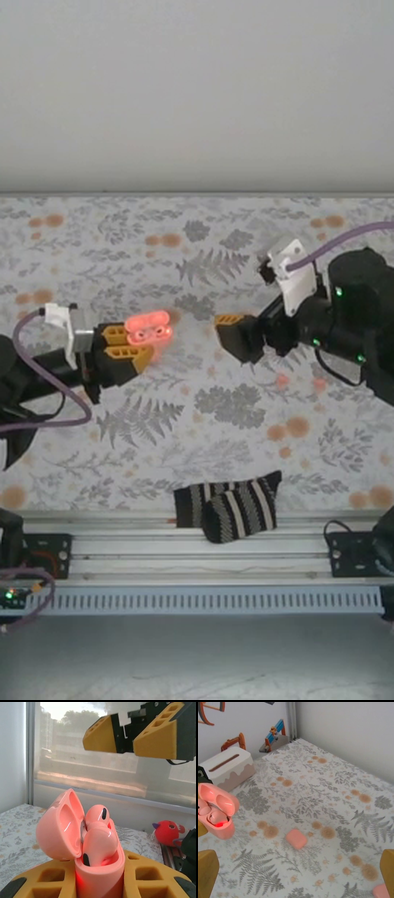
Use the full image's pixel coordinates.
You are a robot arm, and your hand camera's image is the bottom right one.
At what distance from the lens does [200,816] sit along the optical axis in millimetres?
175

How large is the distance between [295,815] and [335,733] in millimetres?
445

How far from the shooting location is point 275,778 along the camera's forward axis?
2.175 ft

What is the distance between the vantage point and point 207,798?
0.188 metres

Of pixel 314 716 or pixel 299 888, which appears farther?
pixel 314 716

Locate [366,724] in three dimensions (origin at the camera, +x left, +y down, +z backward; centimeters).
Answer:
(-26.1, -28.1, -59.1)

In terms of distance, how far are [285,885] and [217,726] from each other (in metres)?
0.635

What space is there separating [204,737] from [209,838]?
1.322ft

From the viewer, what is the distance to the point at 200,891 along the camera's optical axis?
79 mm

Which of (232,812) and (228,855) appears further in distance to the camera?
(228,855)

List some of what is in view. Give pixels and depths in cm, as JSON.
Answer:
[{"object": "closed pink case", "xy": [296, 839], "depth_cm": 45.3}, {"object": "held case", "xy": [214, 816], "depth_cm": 17.1}]

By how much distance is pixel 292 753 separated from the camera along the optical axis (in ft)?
2.531

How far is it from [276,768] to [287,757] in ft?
0.309

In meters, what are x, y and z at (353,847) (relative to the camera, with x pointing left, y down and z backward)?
(-0.161, 0.133, -0.445)

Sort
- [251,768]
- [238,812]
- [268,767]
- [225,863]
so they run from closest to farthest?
1. [225,863]
2. [238,812]
3. [251,768]
4. [268,767]

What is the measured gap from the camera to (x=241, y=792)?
0.623 meters

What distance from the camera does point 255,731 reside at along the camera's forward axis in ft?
2.518

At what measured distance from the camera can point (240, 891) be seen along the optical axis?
0.390 metres
